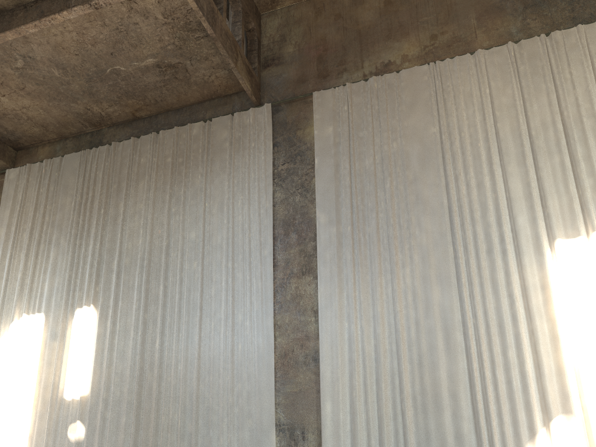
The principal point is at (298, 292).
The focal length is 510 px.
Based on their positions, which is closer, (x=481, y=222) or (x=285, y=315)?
(x=481, y=222)

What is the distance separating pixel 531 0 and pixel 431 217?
5113 millimetres

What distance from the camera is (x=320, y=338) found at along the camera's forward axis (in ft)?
30.9

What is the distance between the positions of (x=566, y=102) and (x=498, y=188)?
6.52 feet

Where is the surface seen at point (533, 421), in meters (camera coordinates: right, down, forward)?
(3.62, 1.98, 7.87)

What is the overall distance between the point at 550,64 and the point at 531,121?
128cm

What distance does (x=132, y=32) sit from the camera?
34.1ft

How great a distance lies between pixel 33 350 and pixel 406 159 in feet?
30.1

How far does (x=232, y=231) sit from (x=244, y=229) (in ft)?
0.85

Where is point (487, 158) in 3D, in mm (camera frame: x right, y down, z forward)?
(3505, -2480, 9462)

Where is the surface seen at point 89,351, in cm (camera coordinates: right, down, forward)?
(-452, 128, 1108)

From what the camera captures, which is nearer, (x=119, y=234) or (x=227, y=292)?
(x=227, y=292)

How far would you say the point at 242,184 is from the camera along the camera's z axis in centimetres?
1106

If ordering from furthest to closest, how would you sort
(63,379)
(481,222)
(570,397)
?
1. (63,379)
2. (481,222)
3. (570,397)

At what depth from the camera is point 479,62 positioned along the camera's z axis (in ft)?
33.1

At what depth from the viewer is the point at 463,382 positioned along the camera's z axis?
27.6 ft

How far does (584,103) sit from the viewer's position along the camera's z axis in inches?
361

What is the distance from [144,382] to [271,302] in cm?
312

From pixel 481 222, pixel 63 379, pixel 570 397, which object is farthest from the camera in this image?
pixel 63 379

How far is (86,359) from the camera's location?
36.1 ft

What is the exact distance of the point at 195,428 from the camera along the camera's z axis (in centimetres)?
965

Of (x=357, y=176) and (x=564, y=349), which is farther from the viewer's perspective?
(x=357, y=176)

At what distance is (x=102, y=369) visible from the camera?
35.6 ft
